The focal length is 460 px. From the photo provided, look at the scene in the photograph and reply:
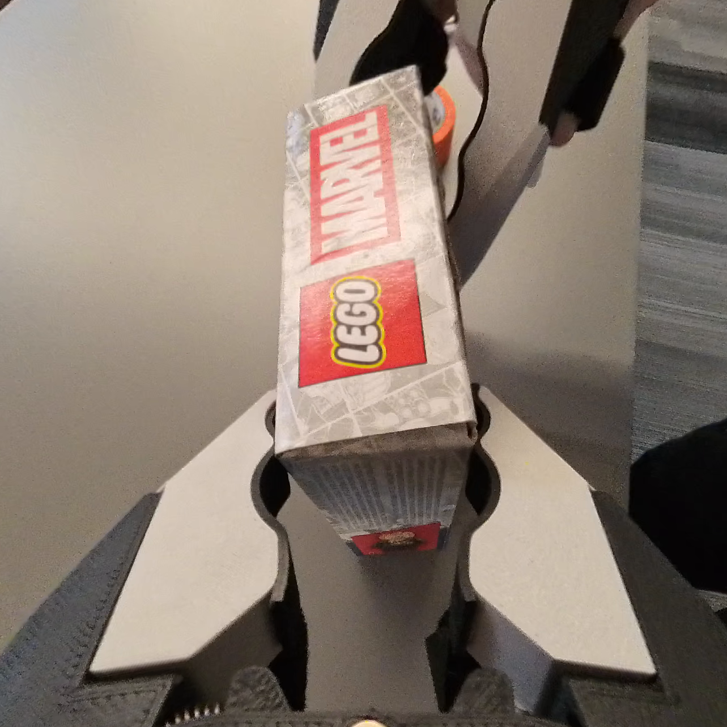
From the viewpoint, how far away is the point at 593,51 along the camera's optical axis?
143mm

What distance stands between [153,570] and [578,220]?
35.3 cm

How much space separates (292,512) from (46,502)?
12.8 cm

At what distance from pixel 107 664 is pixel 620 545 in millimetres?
82

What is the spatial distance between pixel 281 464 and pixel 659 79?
224.3 cm

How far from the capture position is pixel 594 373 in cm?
27.2

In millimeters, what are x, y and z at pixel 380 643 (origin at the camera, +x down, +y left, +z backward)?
(134, -8, -196)

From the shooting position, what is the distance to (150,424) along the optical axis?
0.26m

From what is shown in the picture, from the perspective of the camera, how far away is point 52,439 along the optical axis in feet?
0.84

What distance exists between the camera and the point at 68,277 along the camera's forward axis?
0.32 meters

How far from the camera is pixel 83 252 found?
33.0 cm

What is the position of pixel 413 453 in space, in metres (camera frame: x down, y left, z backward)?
(0.020, -0.011, -0.094)

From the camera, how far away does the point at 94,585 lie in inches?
2.77

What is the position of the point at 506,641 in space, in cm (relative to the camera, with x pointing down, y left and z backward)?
(4.1, -2.1, -6.0)

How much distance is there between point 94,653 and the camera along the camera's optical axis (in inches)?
2.35

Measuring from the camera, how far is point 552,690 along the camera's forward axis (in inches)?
2.17
